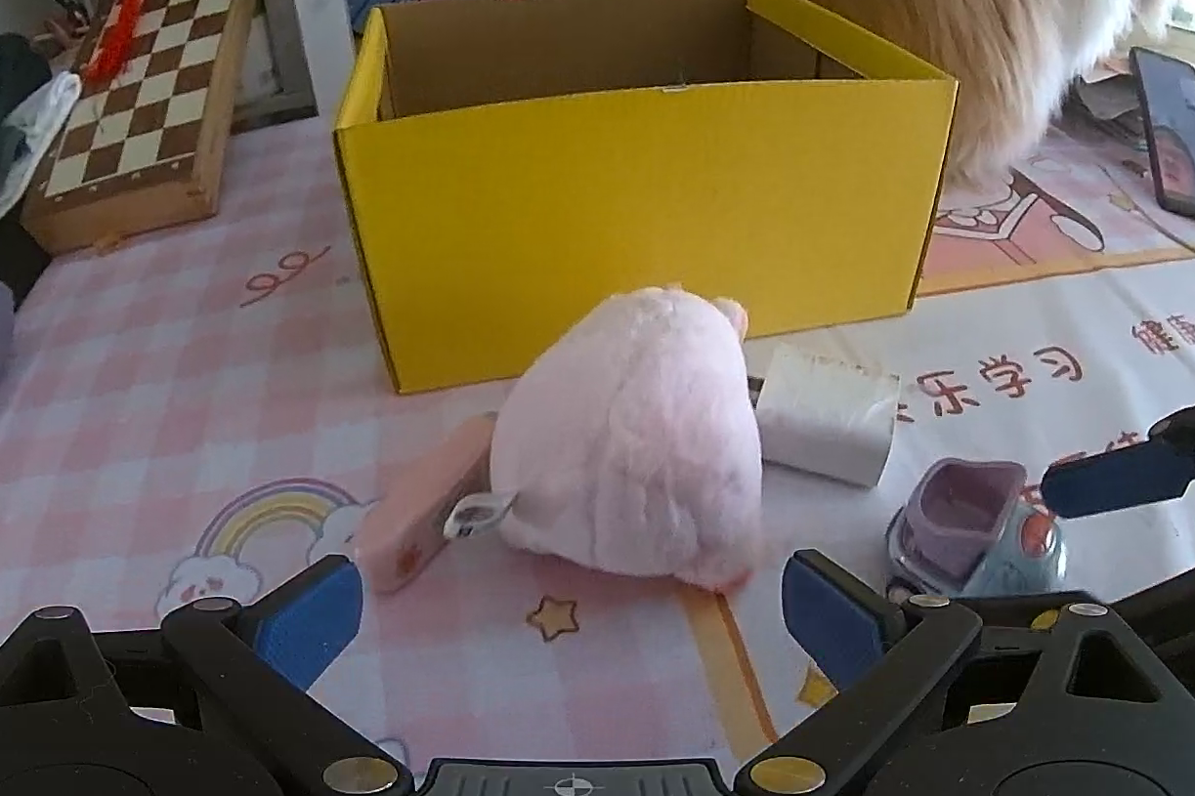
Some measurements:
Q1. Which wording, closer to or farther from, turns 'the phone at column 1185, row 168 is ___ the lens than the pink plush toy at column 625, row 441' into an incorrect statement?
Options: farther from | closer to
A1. closer to

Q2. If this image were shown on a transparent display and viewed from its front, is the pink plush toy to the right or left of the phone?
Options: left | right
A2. left

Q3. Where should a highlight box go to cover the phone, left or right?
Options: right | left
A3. right

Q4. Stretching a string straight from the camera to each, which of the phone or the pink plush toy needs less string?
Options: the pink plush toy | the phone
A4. the pink plush toy

